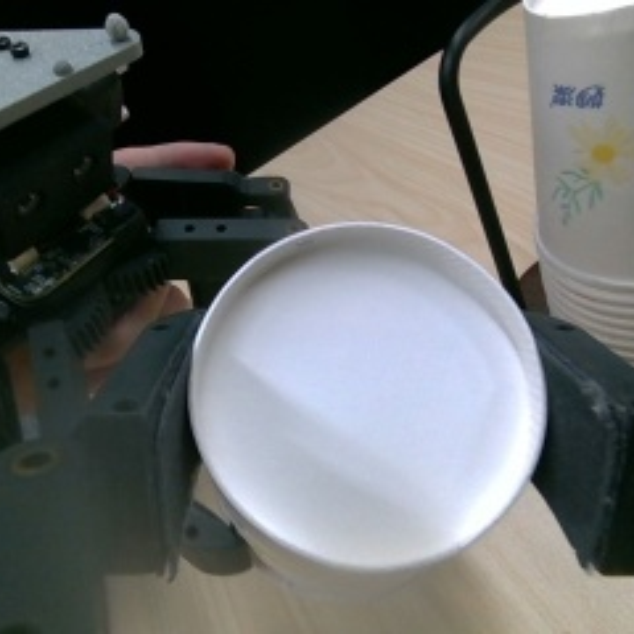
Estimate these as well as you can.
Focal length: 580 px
(1) What's the grasp width for the paper cup at (371, 405)? Answer in centimetres.
Solution: Roughly 5.0 cm
